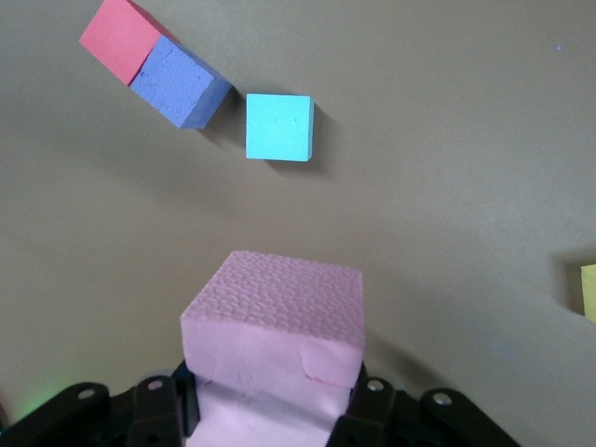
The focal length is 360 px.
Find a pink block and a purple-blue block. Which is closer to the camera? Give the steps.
Pink block: at (274, 325), depth ~ 11.0 cm
Purple-blue block: at (174, 81), depth ~ 33.4 cm
Comparison: 11.0 < 33.4
Answer: pink block
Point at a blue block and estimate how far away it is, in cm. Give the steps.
Pixel: (280, 120)
Edges: (247, 126), (312, 129)
Size in pixels = sqrt((312 - 247)**2 + (129 - 126)**2) = 65 px
Real size ~ 6.1 cm
Distance = focal length * real size / size in pixels = 360 * 6.1 / 65 = 33.8 cm
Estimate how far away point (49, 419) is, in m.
0.096
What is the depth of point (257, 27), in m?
0.373
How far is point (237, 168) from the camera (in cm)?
41.1
